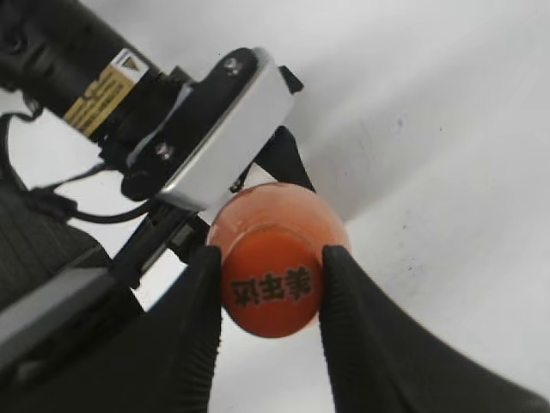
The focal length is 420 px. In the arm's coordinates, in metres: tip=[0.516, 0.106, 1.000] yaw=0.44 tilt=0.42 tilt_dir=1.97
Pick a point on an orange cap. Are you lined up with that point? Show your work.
Orange cap: at (271, 293)
Where the gripper would land: (273, 279)
Offset right in the image: about -0.001 m
Offset up in the image: about -0.003 m
Image right, in the arm's axes = (cos(yaw), sin(yaw)) = (cos(0.44), sin(0.44)) = (0.905, 0.426)
Image up, in the arm's axes = (-sin(yaw), cos(yaw)) = (-0.426, 0.905)
Move = offset right * image right + offset up * image up = -0.001 * (0.905, 0.426) + (-0.003) * (-0.426, 0.905) = (0.000, -0.003) m
Target = tip + move = (0.516, 0.106) + (0.000, -0.003) = (0.516, 0.103) m
Length of the move = sqrt(0.000^2 + (-0.003)^2) = 0.003 m
Lined up (within 0.02 m)? 0.003 < 0.02, so yes
